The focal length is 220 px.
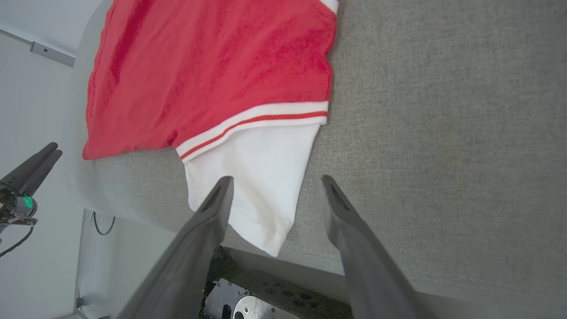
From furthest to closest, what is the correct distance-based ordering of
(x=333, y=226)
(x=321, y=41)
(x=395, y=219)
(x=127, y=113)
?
(x=127, y=113)
(x=321, y=41)
(x=395, y=219)
(x=333, y=226)

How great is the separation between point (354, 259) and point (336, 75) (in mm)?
128

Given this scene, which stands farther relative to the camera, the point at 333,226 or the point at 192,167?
the point at 192,167

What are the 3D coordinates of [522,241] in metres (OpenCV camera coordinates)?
(0.117, 0.041, 0.099)

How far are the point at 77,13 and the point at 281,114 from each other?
99.5 cm

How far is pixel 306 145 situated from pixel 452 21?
0.113 m

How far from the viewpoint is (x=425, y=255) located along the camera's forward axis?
0.400 feet

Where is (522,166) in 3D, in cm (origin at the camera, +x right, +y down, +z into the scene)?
(11.8, 0.4, 10.1)

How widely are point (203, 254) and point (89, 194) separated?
1.324 feet

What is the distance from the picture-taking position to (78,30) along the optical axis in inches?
30.29

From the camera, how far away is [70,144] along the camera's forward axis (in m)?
0.402

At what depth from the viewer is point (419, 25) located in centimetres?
12.9

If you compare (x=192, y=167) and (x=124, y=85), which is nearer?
(x=192, y=167)

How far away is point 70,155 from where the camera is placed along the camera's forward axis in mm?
397

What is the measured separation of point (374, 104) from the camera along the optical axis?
0.455 feet

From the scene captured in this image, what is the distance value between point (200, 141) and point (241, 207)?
7.2 centimetres

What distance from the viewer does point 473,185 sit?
4.38 inches

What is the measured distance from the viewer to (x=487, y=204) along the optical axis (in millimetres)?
107

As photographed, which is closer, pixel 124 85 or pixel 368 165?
pixel 368 165

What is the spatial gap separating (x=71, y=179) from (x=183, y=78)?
1.174 feet

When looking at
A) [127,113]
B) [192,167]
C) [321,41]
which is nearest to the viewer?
[321,41]

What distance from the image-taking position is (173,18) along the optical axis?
248 millimetres

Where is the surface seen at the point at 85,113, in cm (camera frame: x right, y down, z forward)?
(-34.5, -7.8, 36.8)
